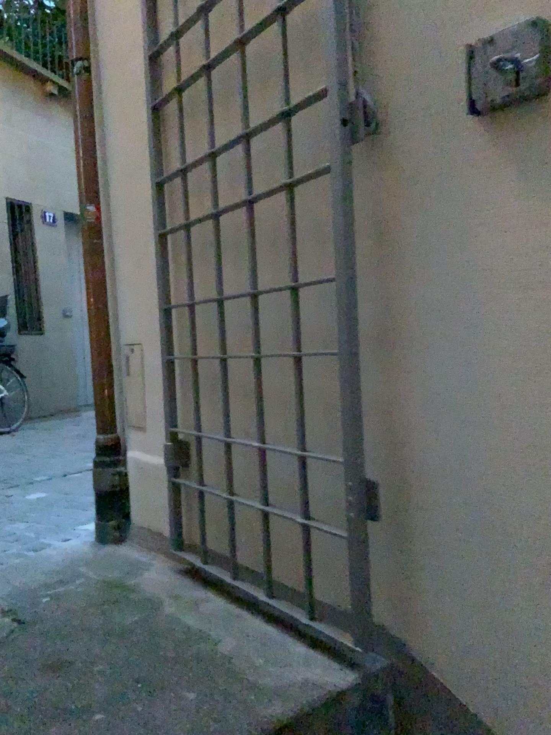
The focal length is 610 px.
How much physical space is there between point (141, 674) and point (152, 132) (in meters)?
1.47

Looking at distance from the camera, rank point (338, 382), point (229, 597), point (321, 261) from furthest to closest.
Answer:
point (229, 597), point (321, 261), point (338, 382)

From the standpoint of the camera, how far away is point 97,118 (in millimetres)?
2242

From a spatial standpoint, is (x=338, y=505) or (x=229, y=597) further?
(x=229, y=597)

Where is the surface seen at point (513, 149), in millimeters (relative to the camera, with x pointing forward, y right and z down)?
(986, 385, -338)

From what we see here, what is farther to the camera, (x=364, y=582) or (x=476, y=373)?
(x=364, y=582)

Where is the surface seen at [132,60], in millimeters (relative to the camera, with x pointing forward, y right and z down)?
(1994, -463, -974)

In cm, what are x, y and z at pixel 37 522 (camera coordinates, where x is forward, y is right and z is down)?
(245, -95, 65)

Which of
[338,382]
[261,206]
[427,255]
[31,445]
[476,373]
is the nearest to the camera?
[476,373]

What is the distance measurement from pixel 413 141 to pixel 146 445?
132 centimetres

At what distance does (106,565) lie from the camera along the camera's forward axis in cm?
189

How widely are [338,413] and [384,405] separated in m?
0.10

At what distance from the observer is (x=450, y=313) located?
110 centimetres

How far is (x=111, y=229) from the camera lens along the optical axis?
222cm

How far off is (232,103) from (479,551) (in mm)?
1197

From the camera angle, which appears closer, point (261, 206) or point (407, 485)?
point (407, 485)

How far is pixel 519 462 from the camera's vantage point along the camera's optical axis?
3.31 feet

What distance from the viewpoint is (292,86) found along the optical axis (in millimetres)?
1396

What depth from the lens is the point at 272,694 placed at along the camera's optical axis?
1155 mm

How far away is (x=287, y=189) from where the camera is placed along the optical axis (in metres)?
1.40

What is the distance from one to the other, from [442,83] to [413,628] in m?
1.03

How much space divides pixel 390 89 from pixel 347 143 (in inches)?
5.0

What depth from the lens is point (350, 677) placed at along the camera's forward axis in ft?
4.03
